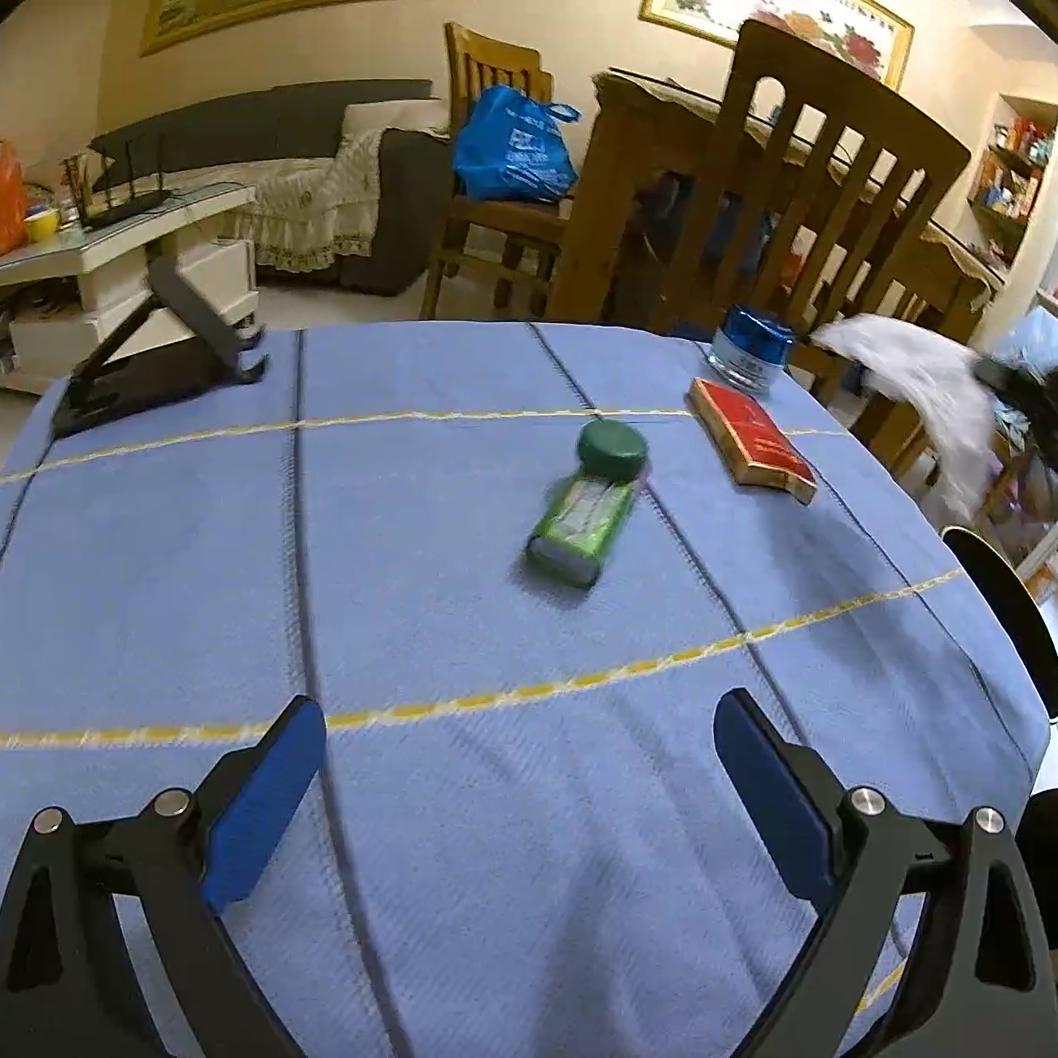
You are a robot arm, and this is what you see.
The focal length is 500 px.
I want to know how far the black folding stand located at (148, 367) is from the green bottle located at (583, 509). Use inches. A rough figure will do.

Approximately 11 in.

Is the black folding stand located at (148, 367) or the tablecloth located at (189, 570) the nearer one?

That's the tablecloth.

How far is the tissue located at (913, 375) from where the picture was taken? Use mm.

It's roughly 175 mm from the lens.

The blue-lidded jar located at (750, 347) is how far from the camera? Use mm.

Maybe 336 mm.

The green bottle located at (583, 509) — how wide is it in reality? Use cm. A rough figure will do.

Probably around 3 cm.

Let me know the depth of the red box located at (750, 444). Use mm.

Close to 263 mm.

